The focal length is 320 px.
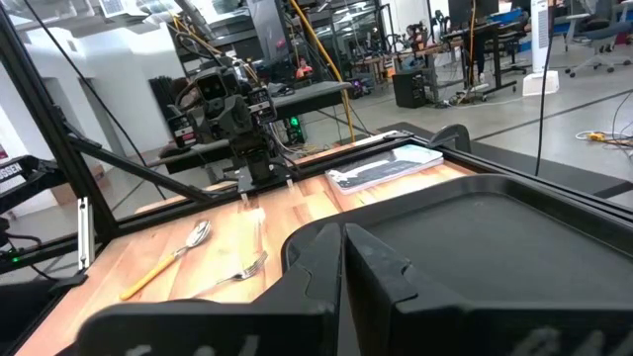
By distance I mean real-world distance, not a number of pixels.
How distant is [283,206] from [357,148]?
0.915ft

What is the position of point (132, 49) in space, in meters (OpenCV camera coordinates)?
(-2.588, -1.835, 4.481)

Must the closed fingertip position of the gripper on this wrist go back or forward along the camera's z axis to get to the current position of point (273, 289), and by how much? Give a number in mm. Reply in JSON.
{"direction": "back", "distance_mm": 46}

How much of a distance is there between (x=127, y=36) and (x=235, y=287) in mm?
5196

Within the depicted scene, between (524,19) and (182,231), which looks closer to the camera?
(182,231)

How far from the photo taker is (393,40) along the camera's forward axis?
4.807 meters

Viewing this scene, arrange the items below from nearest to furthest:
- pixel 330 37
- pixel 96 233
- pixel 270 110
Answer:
1. pixel 270 110
2. pixel 96 233
3. pixel 330 37

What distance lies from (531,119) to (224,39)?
12.963 ft

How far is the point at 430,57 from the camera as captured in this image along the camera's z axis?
4.104m

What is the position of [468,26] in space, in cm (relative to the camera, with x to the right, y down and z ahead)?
(178.8, -179.1, 369.8)

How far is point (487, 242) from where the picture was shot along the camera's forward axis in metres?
0.386

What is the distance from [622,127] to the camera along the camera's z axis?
2.363m

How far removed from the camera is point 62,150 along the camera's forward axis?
0.632 meters

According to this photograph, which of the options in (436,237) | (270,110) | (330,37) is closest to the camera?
(436,237)

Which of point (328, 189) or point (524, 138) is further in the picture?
point (524, 138)

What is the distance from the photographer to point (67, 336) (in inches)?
16.12

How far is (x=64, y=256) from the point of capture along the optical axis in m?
0.676

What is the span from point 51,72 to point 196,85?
189.88 inches

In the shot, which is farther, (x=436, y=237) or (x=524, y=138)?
(x=524, y=138)

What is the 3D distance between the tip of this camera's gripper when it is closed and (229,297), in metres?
0.350

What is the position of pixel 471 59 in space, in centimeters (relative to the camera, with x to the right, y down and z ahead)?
(187.9, -144.1, 381.7)

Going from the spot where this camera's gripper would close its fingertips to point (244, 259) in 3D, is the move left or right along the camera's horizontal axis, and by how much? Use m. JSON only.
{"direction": "left", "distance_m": 0.117}

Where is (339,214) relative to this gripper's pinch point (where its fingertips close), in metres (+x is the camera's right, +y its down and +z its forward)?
(0.027, 0.035, 0.385)

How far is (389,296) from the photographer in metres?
0.067

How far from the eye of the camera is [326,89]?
1127mm

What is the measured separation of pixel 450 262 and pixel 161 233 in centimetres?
54.7

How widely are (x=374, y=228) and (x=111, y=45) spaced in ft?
17.282
